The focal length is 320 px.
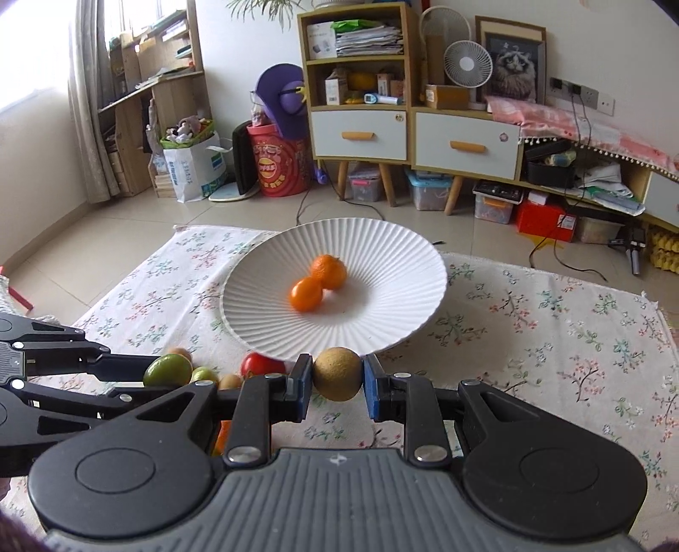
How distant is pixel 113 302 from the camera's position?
363 mm

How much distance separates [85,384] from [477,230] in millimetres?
1152

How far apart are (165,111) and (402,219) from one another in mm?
1369

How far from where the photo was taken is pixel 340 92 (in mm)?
995

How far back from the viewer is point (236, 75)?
1288mm

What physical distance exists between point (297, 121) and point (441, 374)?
122.2 centimetres

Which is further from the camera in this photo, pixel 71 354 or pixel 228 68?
pixel 228 68

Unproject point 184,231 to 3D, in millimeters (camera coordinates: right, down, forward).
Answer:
(-267, -100, 505)

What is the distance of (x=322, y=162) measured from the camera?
4.085 feet

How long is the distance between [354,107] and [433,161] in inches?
13.27

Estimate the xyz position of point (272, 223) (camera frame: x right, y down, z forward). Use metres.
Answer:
(-0.253, -0.252, 1.205)

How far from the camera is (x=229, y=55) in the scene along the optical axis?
1.224 m

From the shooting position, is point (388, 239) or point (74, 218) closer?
point (388, 239)

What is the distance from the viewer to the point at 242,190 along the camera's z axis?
1371 millimetres

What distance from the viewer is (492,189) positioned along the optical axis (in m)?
0.995

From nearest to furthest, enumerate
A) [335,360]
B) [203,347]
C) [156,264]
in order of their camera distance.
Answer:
[335,360] < [203,347] < [156,264]

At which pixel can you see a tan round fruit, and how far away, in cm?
(338,373), 12.4 cm

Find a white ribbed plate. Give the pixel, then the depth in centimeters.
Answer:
(390, 263), 32.3 centimeters

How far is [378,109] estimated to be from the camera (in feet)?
3.137
